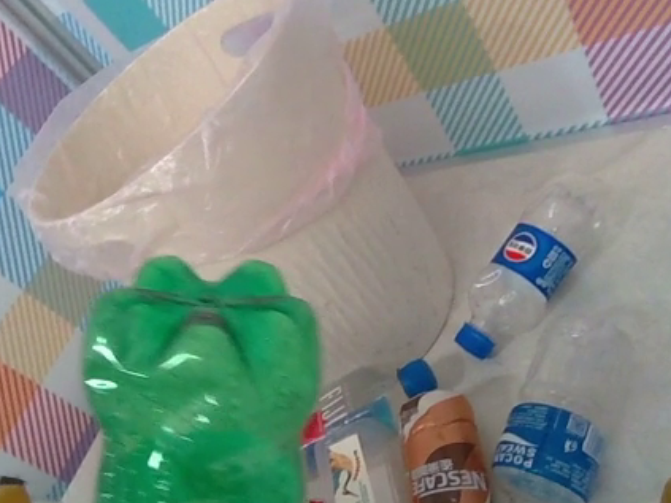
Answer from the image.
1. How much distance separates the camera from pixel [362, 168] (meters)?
0.457 m.
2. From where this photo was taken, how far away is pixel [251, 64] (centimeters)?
39.0 cm.
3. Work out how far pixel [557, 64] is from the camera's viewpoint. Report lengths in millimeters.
618 mm.
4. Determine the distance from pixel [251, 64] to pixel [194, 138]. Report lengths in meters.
0.062 m.
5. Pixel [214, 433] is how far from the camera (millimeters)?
144 mm.
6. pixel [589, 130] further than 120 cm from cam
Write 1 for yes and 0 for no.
0
